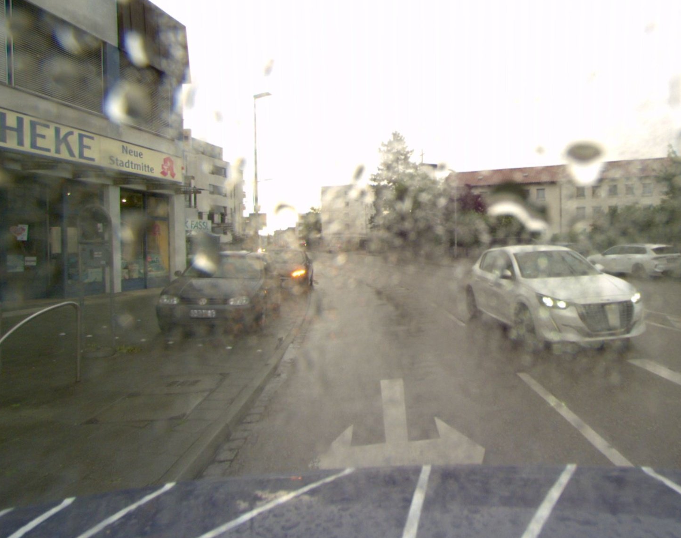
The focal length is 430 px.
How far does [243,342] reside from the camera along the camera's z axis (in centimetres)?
822

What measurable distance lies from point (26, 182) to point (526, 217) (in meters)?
33.8

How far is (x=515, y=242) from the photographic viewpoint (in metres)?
33.3

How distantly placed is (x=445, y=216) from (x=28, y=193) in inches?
1606

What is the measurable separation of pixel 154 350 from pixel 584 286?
6823 mm

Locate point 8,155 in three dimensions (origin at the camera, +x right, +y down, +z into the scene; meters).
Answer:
(-6.90, -2.49, 10.88)

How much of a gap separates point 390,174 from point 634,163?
31.7m

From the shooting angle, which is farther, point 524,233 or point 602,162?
point 602,162

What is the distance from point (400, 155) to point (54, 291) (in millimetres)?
49205

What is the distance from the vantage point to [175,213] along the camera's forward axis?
15674mm

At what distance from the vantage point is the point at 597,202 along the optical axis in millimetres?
47302

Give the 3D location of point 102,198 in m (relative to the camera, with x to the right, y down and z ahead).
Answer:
(-6.27, -1.97, 13.37)

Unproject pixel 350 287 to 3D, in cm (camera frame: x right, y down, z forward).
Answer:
(58, 70, 1655)

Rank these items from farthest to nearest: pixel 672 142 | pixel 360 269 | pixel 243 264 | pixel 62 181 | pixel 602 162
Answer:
pixel 602 162, pixel 672 142, pixel 360 269, pixel 62 181, pixel 243 264

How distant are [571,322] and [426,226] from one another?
4374 centimetres

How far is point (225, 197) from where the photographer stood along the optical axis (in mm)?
67696

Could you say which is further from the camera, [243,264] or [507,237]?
[507,237]

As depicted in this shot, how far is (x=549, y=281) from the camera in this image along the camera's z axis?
20.4 feet

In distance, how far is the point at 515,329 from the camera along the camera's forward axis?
6.11 m

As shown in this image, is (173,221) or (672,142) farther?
(672,142)

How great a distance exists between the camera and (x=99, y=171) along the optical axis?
508 inches

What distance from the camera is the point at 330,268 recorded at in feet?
95.9

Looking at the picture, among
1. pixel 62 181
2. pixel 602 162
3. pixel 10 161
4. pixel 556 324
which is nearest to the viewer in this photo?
pixel 556 324
